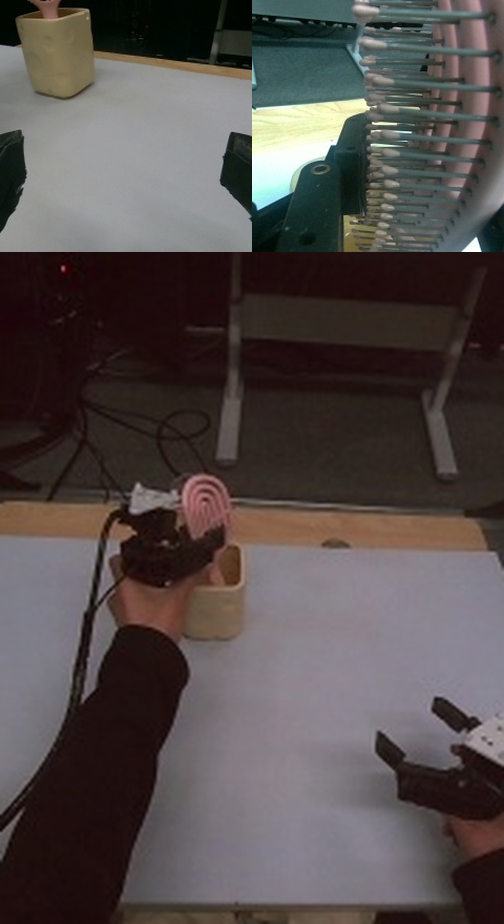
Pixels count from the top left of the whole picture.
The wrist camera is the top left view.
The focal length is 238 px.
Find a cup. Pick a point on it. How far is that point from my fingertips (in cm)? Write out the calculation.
Where the fingertips would meet: pixel (117, 144), depth ~ 11.2 cm
Cup: pixel (59, 51), depth ~ 30.5 cm
Forward = object depth - fingertip depth = 30.5 - 11.2 = 19.3 cm
Right of the fingertips ~ -6.0 cm
Down from the fingertips ~ -10.8 cm
Distance = sqrt(forward**2 + right**2 + down**2) = sqrt(19.3**2 + (-6.0)**2 + (-10.8)**2) = 22.9 cm
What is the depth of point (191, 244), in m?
0.16
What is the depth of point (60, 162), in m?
0.24
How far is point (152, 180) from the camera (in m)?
0.21
